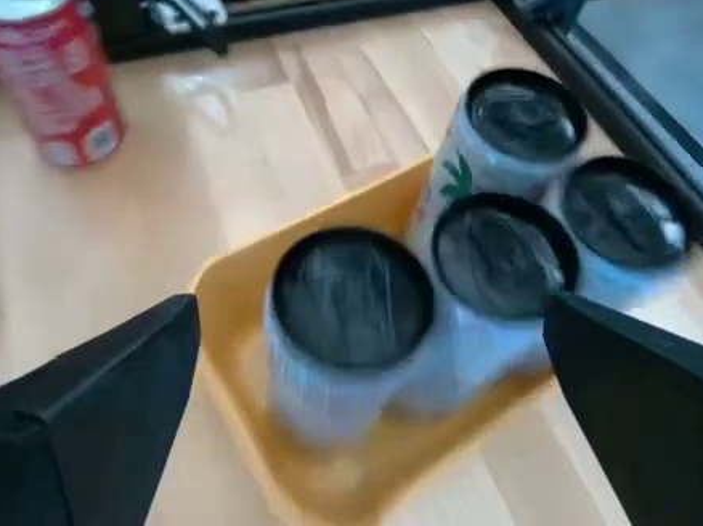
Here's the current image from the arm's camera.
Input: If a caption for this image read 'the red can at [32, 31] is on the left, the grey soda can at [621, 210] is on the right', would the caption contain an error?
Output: No
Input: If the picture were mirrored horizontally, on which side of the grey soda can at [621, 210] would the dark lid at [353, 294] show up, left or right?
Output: Right
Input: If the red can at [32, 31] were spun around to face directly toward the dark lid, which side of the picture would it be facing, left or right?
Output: Right
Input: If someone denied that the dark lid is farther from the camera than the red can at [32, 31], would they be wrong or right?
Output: Right
